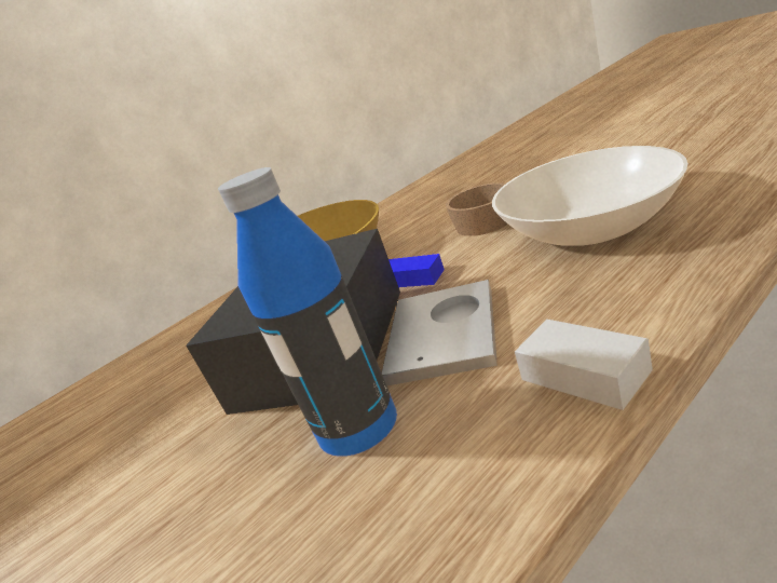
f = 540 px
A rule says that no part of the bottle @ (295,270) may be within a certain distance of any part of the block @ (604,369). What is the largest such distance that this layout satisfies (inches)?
3.3 in
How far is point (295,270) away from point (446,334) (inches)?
6.2 in
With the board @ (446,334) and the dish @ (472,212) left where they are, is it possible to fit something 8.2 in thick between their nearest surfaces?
No
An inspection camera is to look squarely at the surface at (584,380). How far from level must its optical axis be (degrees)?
0 deg
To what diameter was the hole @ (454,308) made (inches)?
1.6 in
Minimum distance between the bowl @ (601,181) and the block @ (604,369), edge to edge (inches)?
4.3 in
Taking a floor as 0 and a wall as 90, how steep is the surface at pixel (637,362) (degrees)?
89 deg
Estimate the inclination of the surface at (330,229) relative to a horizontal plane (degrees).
49 deg
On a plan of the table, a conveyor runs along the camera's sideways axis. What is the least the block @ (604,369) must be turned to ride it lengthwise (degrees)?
46 deg
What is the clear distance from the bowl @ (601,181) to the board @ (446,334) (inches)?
2.1 in
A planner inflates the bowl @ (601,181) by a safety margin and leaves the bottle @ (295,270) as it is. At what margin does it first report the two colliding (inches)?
7.3 in
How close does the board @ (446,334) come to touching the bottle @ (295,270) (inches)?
0.4 in
